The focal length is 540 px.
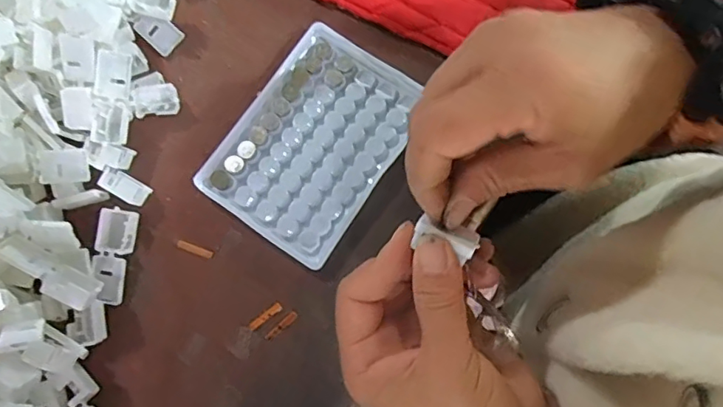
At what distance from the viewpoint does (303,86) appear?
343 millimetres

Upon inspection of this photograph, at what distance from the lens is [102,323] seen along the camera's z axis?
31.4cm

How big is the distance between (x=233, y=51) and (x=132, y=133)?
0.272ft

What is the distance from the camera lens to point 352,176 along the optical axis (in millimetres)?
330

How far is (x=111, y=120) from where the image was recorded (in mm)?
328

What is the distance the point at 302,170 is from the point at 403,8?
4.88 inches

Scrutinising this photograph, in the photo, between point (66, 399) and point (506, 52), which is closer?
point (506, 52)

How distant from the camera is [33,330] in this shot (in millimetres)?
275

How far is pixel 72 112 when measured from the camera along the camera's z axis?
32.1 centimetres

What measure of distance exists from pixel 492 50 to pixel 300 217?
16.5cm

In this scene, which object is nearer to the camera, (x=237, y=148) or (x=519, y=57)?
(x=519, y=57)

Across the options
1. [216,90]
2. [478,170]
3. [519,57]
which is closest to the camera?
[519,57]

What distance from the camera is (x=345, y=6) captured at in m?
0.354

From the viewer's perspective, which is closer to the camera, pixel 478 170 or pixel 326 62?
pixel 478 170

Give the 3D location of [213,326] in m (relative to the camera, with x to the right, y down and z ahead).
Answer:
(-0.086, 0.072, 0.314)

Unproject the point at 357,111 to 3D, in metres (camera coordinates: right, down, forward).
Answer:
(-0.002, -0.058, 0.339)

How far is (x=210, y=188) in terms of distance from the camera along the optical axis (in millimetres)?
328

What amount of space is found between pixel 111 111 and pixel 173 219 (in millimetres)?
76

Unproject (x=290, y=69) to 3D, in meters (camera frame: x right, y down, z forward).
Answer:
(-0.045, -0.085, 0.344)

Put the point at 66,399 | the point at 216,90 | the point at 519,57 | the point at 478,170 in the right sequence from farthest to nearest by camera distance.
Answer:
the point at 216,90
the point at 66,399
the point at 478,170
the point at 519,57

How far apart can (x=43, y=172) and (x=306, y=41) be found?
0.576 ft

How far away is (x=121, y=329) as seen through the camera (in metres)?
0.315

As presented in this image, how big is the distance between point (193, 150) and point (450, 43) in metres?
0.175
